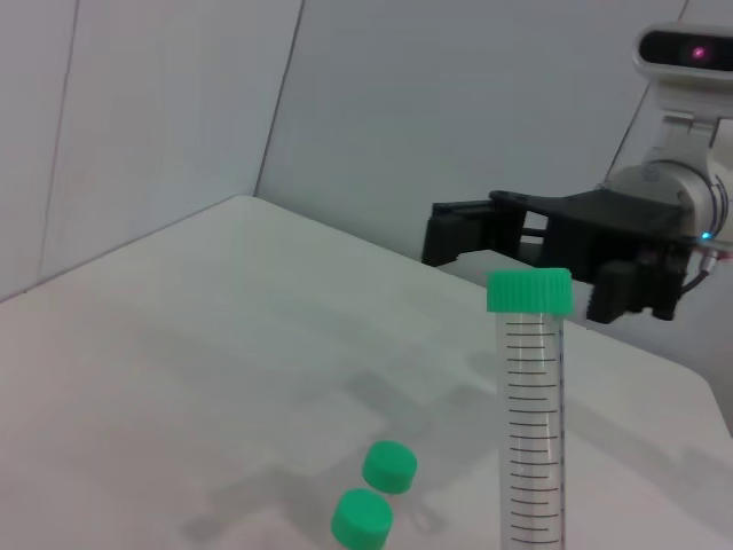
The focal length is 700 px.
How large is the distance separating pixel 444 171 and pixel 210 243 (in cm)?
28.8

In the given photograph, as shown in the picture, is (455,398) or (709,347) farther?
(709,347)

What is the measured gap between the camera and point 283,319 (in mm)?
604

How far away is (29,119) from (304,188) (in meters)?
0.435

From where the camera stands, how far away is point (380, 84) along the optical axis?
0.801m

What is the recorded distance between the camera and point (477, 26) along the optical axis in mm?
757

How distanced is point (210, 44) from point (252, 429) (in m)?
0.359

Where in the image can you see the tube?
(530,435)

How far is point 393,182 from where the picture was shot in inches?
32.71

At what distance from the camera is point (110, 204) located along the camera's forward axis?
1.902 ft

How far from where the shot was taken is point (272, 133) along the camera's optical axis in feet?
2.789

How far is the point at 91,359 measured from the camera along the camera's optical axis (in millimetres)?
470

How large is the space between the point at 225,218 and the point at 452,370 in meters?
0.310

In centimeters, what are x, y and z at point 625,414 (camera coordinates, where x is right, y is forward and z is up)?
(24.4, 64.4, -12.4)

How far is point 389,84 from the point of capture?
798 millimetres

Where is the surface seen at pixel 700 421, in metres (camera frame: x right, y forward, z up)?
(0.329, 0.679, -0.138)

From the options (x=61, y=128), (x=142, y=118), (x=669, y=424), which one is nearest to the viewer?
(x=61, y=128)

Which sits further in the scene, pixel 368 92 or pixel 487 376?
pixel 368 92
